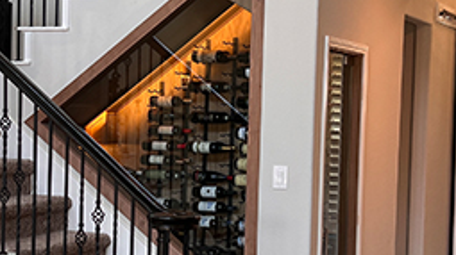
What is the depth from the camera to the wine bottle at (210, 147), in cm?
533.6
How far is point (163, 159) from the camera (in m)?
5.562
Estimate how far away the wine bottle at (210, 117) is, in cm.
531.6
